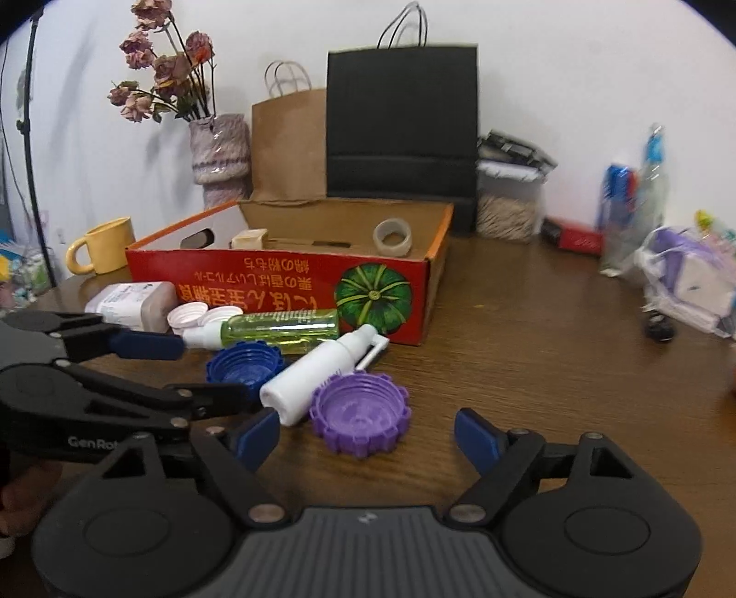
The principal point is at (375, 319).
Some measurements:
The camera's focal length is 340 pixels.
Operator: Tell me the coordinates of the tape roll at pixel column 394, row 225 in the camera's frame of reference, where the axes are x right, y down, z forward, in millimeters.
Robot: [33, -139, 429]
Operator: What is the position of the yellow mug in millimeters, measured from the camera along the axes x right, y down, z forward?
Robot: [-437, -155, 436]
